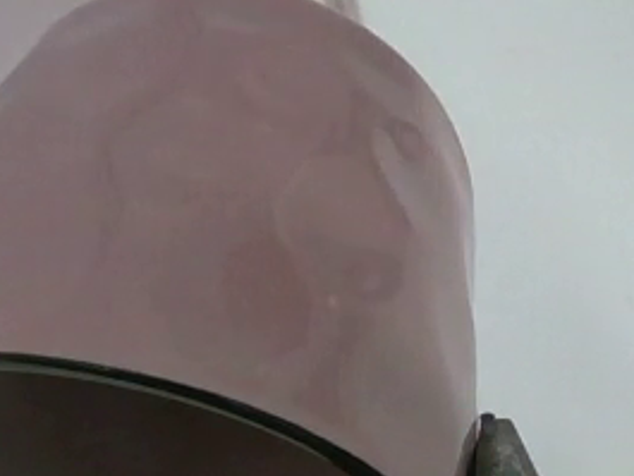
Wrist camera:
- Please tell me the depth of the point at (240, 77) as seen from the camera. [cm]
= 12.1
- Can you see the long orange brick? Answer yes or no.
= No
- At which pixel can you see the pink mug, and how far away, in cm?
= (221, 194), 10.7 centimetres
